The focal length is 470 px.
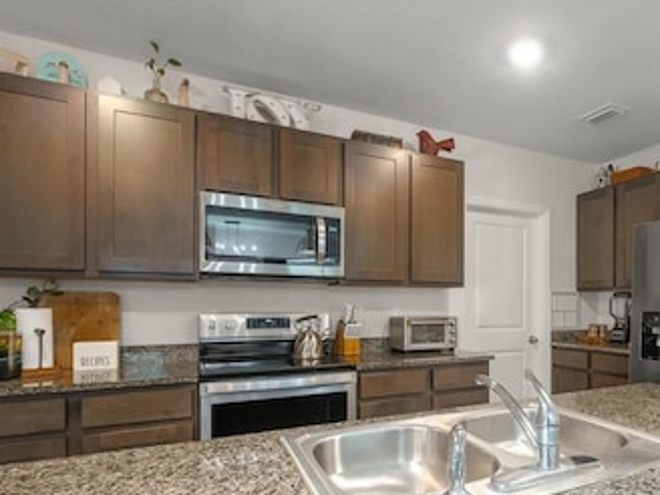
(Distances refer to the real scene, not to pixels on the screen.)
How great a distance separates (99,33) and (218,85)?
59 cm

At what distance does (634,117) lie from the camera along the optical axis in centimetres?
299

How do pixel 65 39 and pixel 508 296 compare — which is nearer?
pixel 65 39

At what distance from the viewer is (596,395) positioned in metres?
1.43

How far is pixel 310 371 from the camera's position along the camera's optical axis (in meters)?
2.44

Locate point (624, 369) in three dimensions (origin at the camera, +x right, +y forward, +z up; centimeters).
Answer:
(212, 289, -87)

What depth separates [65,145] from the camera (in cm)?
255

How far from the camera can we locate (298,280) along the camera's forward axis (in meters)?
2.93

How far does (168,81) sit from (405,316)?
6.36 ft

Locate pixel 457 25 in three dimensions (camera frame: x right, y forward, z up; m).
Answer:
(0.64, 2.27, 1.04)

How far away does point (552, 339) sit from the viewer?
3.62 m

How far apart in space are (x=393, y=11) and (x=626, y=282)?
264cm

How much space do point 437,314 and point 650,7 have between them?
221 cm

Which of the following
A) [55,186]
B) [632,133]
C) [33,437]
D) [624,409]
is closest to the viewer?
[624,409]

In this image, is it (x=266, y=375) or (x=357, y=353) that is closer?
(x=266, y=375)

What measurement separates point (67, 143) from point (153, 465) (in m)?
1.97

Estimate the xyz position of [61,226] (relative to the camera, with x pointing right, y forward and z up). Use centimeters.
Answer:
(-115, 251, 6)

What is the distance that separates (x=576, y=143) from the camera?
140 inches

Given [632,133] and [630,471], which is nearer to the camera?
[630,471]

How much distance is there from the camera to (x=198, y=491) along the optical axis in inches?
32.5

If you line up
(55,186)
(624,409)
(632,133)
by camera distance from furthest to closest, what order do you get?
(632,133) → (55,186) → (624,409)

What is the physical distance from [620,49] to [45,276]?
3.01 meters

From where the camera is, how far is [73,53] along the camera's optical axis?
2.92m
